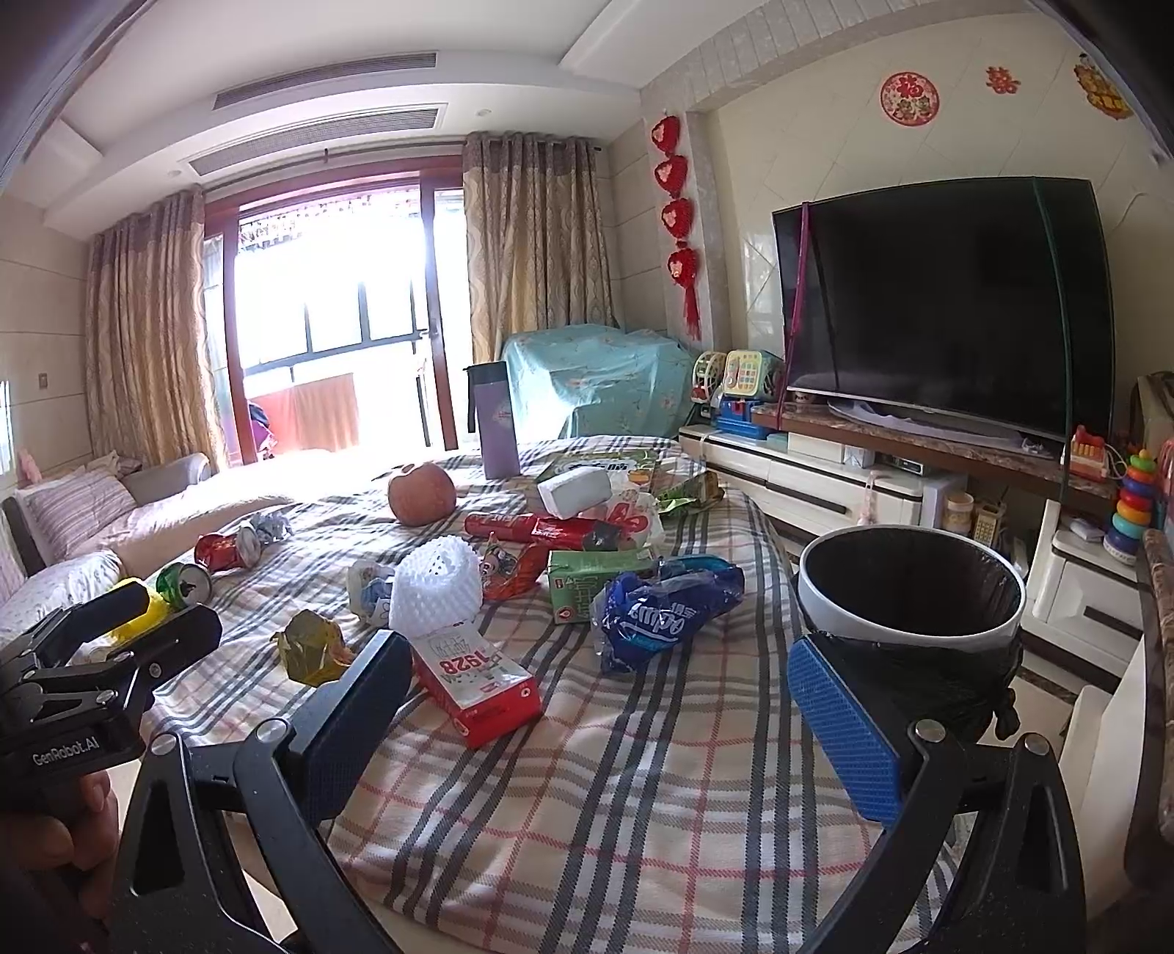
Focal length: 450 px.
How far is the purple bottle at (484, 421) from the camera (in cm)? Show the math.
True size ≈ 7.4 cm
Edge pixels: (468, 424), (513, 418)
Size in pixels = √((513 - 468)² + (424 - 418)²) = 45 px
Depth = focal length · true size / size in pixels = 450 · 7.4 / 45 = 74.0 cm
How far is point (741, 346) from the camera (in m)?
2.008
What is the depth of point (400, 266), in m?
3.280
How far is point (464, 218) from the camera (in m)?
2.237
